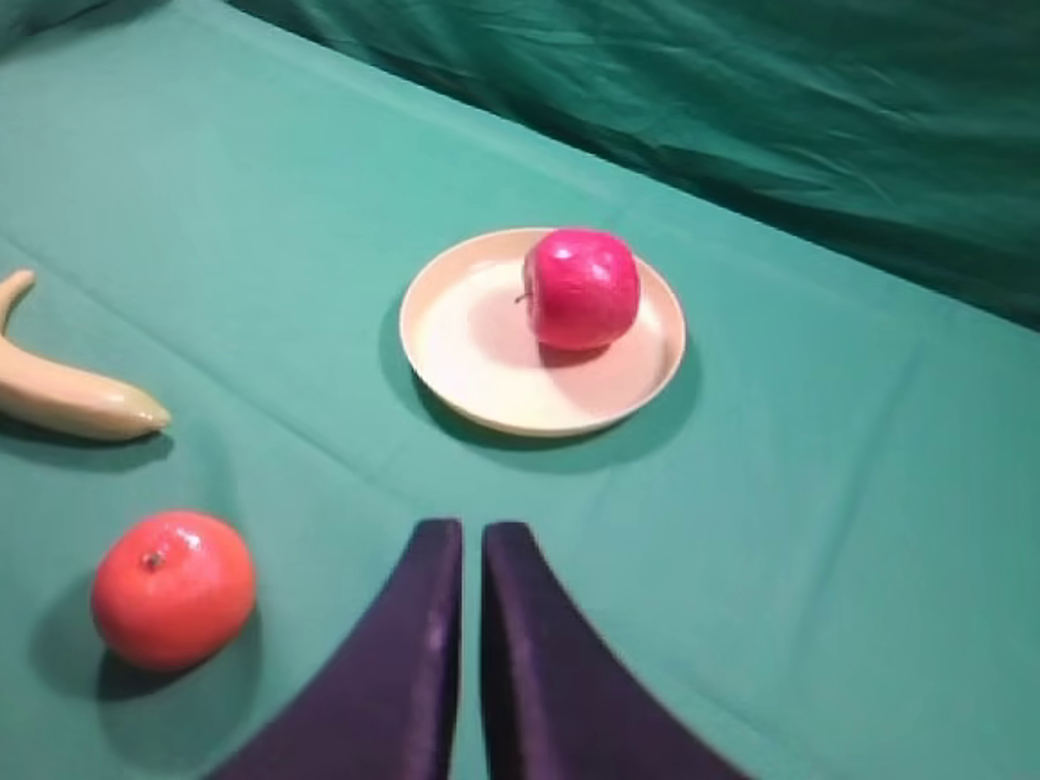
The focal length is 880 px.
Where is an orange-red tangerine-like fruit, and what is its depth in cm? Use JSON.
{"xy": [170, 587], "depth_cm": 40.9}
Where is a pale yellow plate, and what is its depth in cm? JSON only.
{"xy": [468, 342], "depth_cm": 58.6}
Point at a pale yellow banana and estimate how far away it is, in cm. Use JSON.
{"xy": [38, 376], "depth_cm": 52.3}
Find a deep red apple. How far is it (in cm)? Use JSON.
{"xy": [579, 288], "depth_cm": 52.4}
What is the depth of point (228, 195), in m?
0.705
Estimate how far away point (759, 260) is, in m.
0.643
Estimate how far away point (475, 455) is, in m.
0.526
